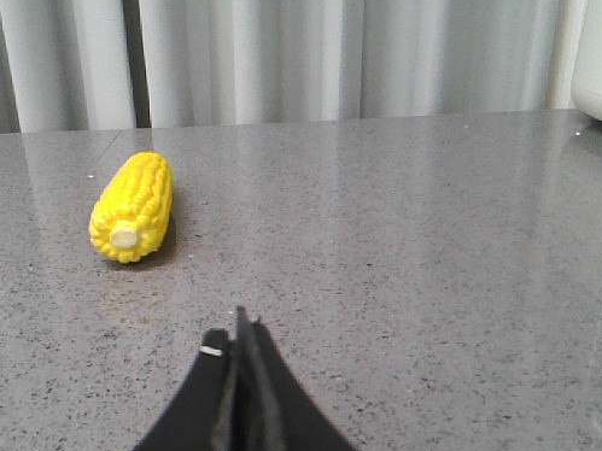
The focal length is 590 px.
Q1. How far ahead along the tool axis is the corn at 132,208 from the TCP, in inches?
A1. 10.1 inches

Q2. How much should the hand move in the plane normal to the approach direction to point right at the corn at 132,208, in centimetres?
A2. Left by 6.6 centimetres, down by 6.0 centimetres

